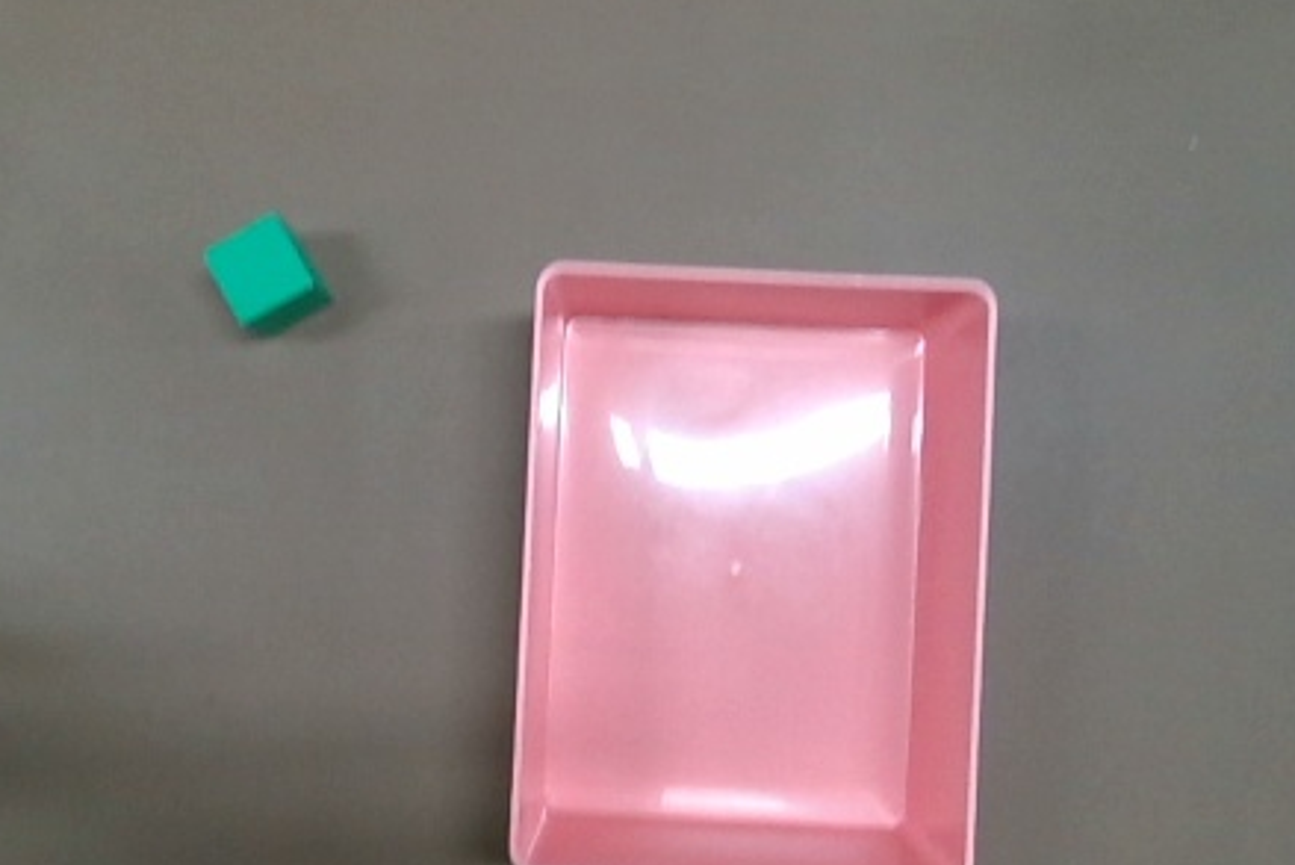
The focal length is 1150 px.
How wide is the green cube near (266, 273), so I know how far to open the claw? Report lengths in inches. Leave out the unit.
2
